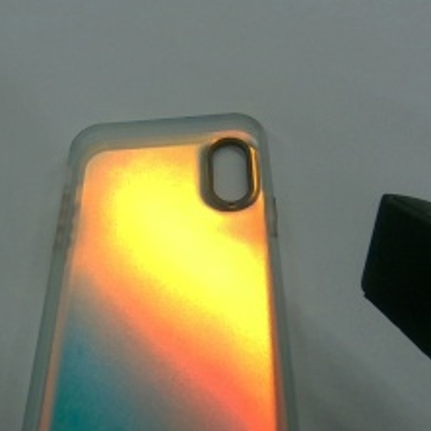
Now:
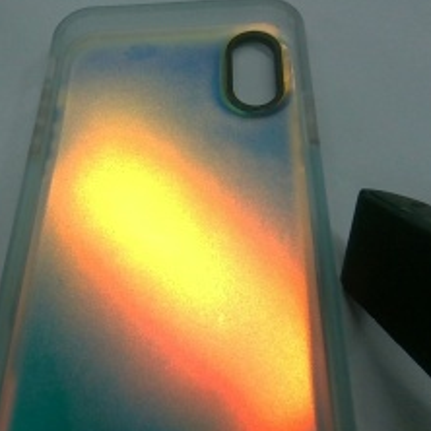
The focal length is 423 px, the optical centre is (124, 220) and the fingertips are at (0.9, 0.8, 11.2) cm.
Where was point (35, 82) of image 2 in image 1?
[57, 186]
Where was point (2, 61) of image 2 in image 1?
[31, 166]
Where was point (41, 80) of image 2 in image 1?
[61, 186]
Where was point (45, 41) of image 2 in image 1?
[64, 151]
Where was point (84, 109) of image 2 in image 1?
[96, 205]
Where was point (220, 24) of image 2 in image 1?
[202, 133]
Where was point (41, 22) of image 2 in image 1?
[61, 133]
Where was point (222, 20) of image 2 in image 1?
[203, 130]
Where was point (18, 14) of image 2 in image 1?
[42, 127]
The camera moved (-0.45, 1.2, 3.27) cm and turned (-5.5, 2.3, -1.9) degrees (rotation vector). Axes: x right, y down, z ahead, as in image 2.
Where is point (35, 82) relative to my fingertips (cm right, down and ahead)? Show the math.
Same point in image 1: (57, 186)
Lens distortion: small
Without the rotation = (57, 186) rotated by (5.5, -2.3, 1.9) degrees = (40, 142)
Shift in y = 142 − 82 = 60 px
Pixels from centre = 142 − 220 = -78 px
Depth = (focal length × move down − pixels from centre × move ahead) / shift = (423 × 1.2 − (-78) × 3.27) / 60 = (507.6 − (-255.06)) / 60 = 762.66 / 60 = 12.7 cm
Right of the camera = (x − centre x) × depth / focal length = (35 − 124) × 12.7 / 423 = -2.7 cm
Down from the camera = (y − centre y) × depth / focal length = (82 − 220) × 12.7 / 423 = -4.1 cm
From the fingertips = (right, down, depth) − fingertips = (-2.7, -4.1, 12.7) − (0.9, 0.8, 11.2) = (-3.6, -4.9, 1.5) cm
Between the fingers? no
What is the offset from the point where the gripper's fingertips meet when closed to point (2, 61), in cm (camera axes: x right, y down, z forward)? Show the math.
Same point in image 1: (31, 166)
Lens distortion: small
Without the rotation = (31, 166) rotated by (5.5, -2.3, 1.9) degrees = (14, 120)
Shift in y = 120 − 61 = 59 px
Pixels from centre = 120 − 220 = -100 px
Depth = (focal length × move down − pixels from centre × move ahead) / shift = (423 × 1.2 − (-100) × 3.27) / 59 = (507.6 − (-327)) / 59 = 834.6 / 59 = 14.1 cm
Right of the camera = (x − centre x) × depth / focal length = (2 − 124) × 14.1 / 423 = -4.1 cm
Down from the camera = (y − centre y) × depth / focal length = (61 − 220) × 14.1 / 423 = -5.3 cm
From the fingertips = (right, down, depth) − fingertips = (-4.1, -5.3, 14.1) − (0.9, 0.8, 11.2) = (-5.0, -6.1, 2.9) cm
Between the fingers? no
